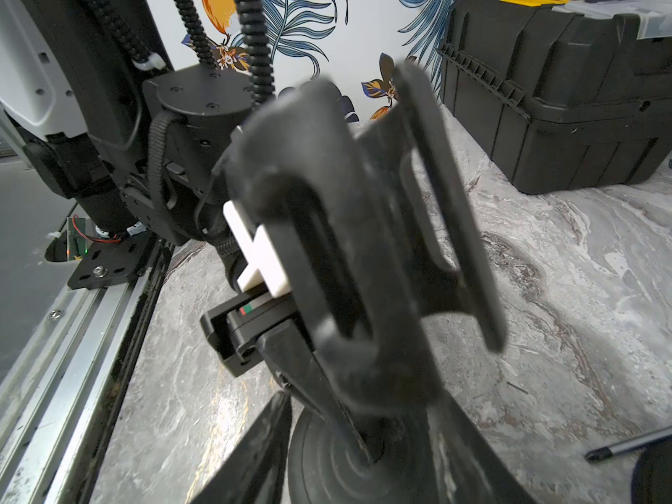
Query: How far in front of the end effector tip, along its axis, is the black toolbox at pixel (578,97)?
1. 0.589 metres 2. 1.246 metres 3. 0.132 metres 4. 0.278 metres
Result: 4
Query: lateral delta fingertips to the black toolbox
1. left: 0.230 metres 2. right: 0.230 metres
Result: 2
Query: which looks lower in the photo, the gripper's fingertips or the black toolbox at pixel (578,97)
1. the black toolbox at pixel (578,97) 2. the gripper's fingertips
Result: 2
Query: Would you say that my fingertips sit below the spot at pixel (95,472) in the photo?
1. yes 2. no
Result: 2
